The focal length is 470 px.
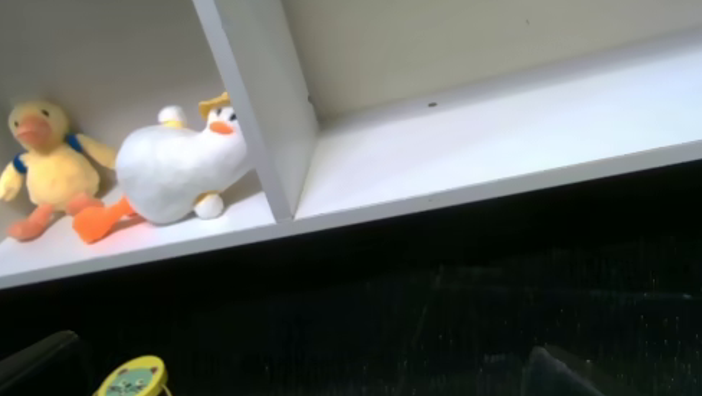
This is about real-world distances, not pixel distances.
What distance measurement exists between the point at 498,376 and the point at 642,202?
203 millimetres

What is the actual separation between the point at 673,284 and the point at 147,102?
45.3 cm

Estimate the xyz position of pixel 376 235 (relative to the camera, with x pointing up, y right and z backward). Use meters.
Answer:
(-0.034, 0.022, -0.433)

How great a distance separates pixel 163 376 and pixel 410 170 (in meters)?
0.23

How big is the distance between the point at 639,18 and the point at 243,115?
37.8 cm

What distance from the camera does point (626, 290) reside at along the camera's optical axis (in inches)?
12.32

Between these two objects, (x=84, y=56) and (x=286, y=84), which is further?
(x=84, y=56)

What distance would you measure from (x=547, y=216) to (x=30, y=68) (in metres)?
0.50

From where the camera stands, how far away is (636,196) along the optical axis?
1.292ft

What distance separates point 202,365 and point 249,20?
0.818 feet

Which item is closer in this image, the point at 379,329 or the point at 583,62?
the point at 379,329

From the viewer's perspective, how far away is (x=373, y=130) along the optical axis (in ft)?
1.42

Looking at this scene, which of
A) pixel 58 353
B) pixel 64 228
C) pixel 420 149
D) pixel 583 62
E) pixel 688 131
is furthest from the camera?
pixel 583 62

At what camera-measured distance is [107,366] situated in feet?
1.20

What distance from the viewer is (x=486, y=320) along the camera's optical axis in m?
0.32

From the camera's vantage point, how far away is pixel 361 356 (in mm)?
314

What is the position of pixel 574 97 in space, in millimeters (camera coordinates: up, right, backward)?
(78, 173, -381)

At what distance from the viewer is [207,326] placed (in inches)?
14.98

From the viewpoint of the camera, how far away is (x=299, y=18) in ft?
1.45

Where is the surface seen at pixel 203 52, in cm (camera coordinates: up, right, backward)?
(13.7, -13.9, -43.3)

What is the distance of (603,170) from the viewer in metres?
0.29

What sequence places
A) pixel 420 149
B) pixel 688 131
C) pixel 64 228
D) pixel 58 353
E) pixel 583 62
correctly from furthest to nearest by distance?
pixel 583 62
pixel 64 228
pixel 420 149
pixel 688 131
pixel 58 353

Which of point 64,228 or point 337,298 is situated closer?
point 337,298
